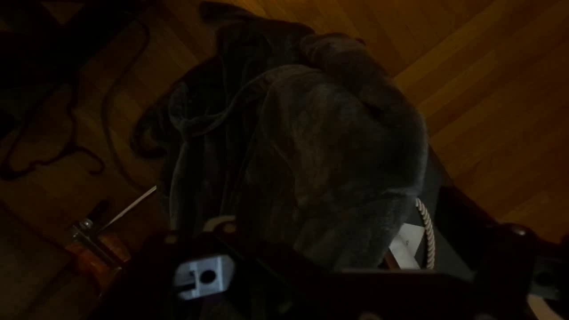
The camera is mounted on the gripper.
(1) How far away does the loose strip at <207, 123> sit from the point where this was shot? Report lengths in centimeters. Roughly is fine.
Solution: The depth of the loose strip at <207, 123> is 73 centimeters.
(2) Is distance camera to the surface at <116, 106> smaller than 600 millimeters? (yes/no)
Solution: no
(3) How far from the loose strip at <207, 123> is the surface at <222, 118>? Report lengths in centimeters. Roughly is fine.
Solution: In the real scene, the surface at <222, 118> and the loose strip at <207, 123> are separated by 4 centimeters, point to point.
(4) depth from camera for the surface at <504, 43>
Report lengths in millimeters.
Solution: The depth of the surface at <504, 43> is 986 millimeters.
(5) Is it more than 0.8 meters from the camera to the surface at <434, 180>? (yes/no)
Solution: no
